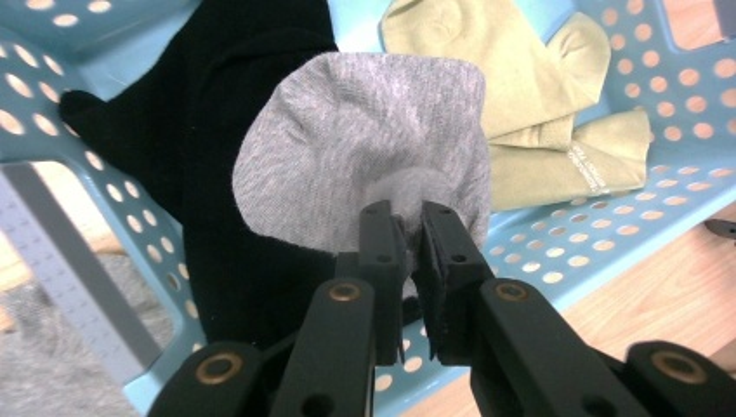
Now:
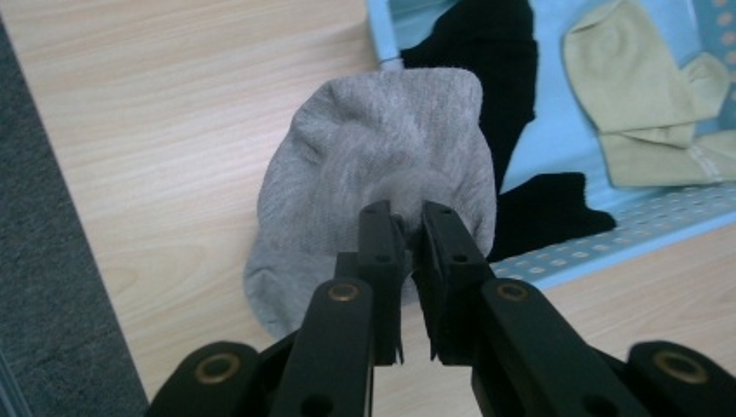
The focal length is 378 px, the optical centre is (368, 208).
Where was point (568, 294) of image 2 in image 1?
hidden
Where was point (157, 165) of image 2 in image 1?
out of view
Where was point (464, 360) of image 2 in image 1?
on the gripper
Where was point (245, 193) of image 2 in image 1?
out of view
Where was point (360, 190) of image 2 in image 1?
moved
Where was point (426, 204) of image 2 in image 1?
moved
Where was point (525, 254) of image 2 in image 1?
hidden
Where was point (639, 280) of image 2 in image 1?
hidden
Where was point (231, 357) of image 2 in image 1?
on the gripper
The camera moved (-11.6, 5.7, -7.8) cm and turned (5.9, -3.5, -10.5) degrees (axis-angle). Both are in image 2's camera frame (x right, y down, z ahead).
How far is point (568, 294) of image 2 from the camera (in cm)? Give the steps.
Same point in image 1: hidden, so can't triangulate
Depth ≈ 30.9 cm
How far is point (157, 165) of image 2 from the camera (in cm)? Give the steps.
Same point in image 1: out of view, so can't triangulate
Depth ≈ 26.0 cm
